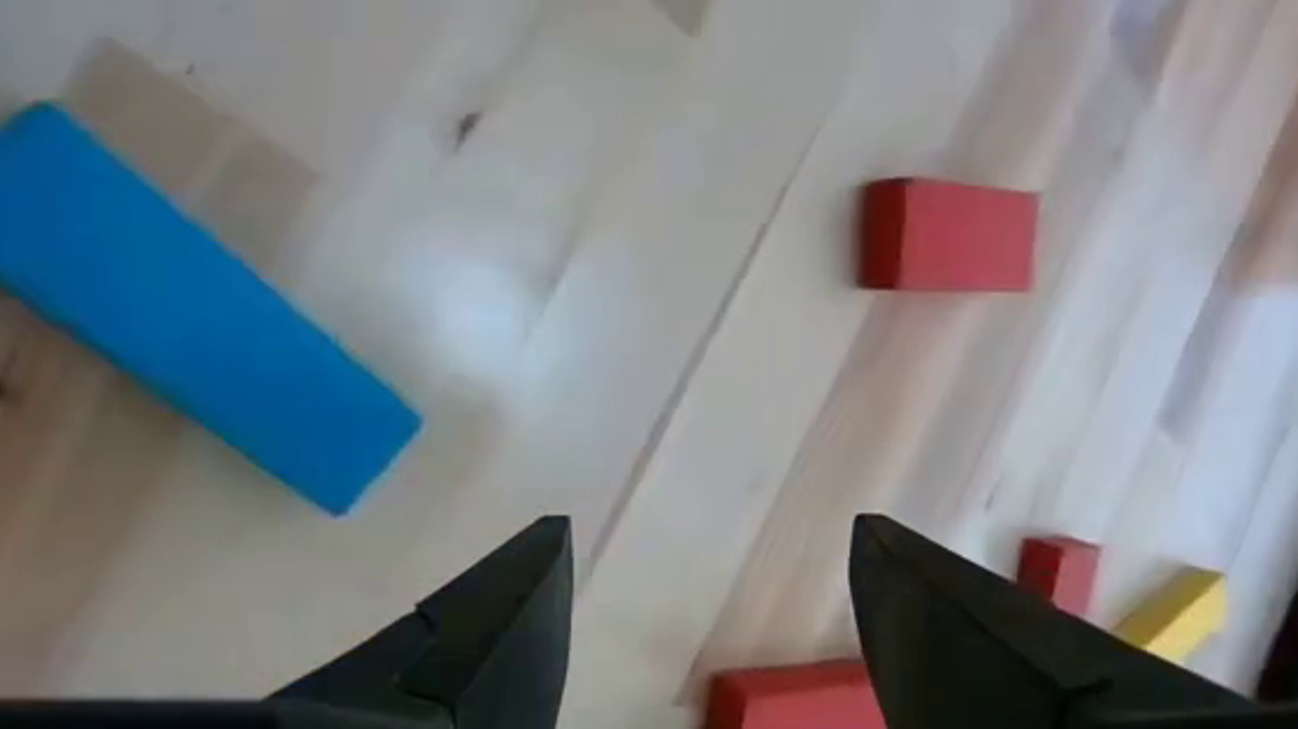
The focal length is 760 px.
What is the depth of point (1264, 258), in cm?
34.6
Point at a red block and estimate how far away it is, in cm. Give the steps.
Location: (943, 231)
Edges: (946, 291), (950, 185)
Span in pixels = sqrt((950 - 946)**2 + (291 - 185)**2) = 106 px
True span ~ 2.9 cm
Depth = focal length * true span / span in pixels = 760 * 2.9 / 106 = 20.8 cm
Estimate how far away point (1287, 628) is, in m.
0.435
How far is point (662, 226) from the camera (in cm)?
17.9
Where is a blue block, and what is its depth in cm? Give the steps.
Location: (40, 210)
Edges: (123, 369), (225, 248)
Span in pixels = sqrt((225 - 123)**2 + (369 - 248)**2) = 158 px
True span ~ 2.4 cm
Depth = focal length * true span / span in pixels = 760 * 2.4 / 158 = 11.5 cm
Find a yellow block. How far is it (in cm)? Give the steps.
Location: (1176, 618)
Edges: (1157, 592), (1201, 643)
Span in pixels = sqrt((1201 - 1157)**2 + (643 - 592)**2) = 67 px
True span ~ 3.0 cm
Depth = focal length * true span / span in pixels = 760 * 3.0 / 67 = 34.0 cm
